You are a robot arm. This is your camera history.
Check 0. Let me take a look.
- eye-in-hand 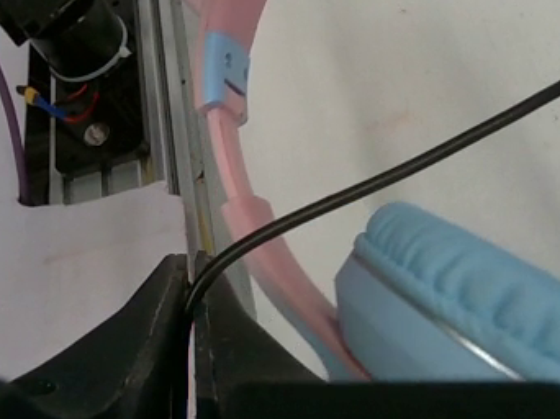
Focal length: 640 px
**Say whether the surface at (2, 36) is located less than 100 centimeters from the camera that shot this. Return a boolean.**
True

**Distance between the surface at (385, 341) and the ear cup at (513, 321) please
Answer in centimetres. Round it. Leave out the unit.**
3

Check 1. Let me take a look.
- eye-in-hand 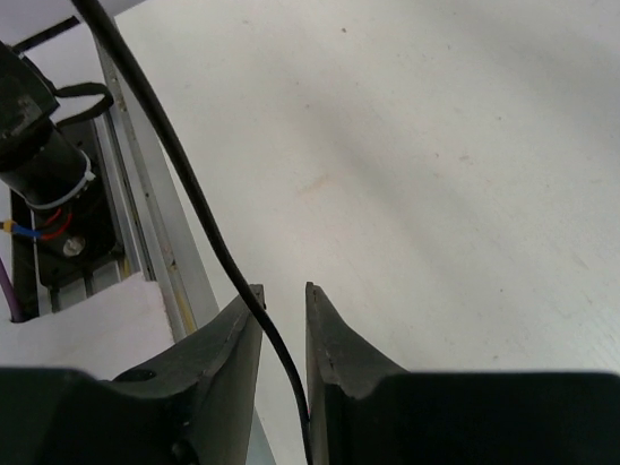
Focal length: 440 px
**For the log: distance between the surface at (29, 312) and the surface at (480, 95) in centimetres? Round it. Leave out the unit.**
39

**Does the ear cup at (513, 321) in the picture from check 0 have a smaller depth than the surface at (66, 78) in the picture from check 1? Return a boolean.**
True

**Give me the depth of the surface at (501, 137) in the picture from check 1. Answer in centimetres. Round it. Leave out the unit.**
32

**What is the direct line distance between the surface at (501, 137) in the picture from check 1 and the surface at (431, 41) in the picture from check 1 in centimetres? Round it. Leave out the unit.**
13

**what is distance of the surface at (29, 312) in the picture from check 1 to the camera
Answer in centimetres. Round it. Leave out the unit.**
34

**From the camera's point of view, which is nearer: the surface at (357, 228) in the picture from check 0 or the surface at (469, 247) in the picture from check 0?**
surface at (469, 247) in the picture from check 0

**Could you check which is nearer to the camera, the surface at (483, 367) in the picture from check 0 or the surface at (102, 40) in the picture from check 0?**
surface at (483, 367) in the picture from check 0

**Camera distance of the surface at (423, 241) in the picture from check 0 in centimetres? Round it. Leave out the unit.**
15

